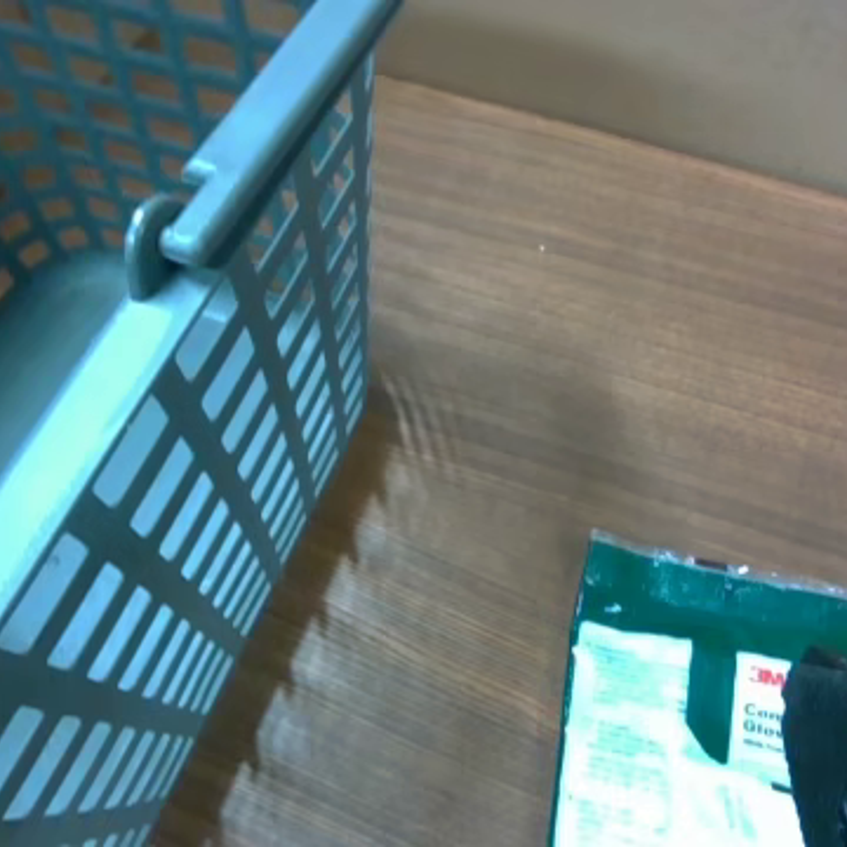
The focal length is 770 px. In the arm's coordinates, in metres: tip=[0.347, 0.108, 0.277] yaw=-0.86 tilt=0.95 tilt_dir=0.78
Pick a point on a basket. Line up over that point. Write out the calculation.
Basket: pixel (1, 389)
Where the gripper would land: (444, 798)
Error right in the picture ≈ -0.251 m
Error up in the picture ≈ 0.213 m
Picture right, in the arm's axes = (cos(yaw), sin(yaw)) = (cos(-0.86), sin(-0.86)) = (0.652, -0.758)
Picture up, in the arm's axes = (-sin(yaw), cos(yaw)) = (0.758, 0.652)
Move = error right · picture right + error up · picture up = -0.251 · (0.652, -0.758) + 0.213 · (0.758, 0.652) = (-0.002, 0.329) m
New position = tip + move = (0.347, 0.108) + (-0.002, 0.329) = (0.345, 0.437) m
Distance to move = √((-0.002)² + 0.329²) = 0.329 m
Lined up already (within 0.02 m)? 0.329 ≥ 0.02, so no
